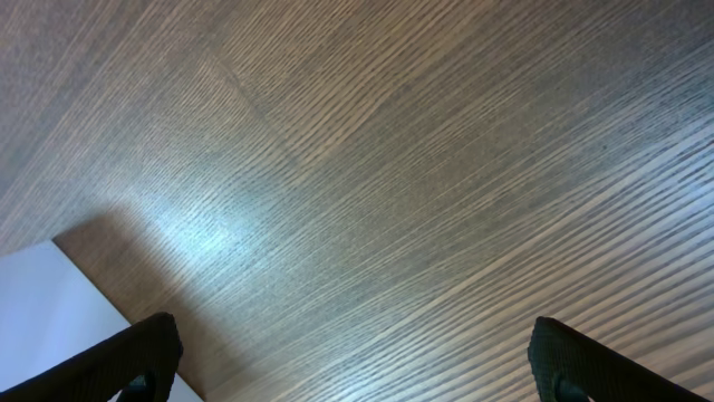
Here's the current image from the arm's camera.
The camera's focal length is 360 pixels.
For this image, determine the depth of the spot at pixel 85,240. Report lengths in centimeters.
The spot at pixel 85,240 sits about 29.1 centimeters away.
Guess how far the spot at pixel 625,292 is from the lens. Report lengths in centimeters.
It's roughly 22.1 centimeters from the lens.
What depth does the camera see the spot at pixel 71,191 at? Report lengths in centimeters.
Depth: 28.1 centimeters.
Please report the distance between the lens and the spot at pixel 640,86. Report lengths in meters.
0.191 meters.
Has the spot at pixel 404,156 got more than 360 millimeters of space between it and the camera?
No
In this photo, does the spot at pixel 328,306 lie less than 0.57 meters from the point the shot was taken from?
Yes
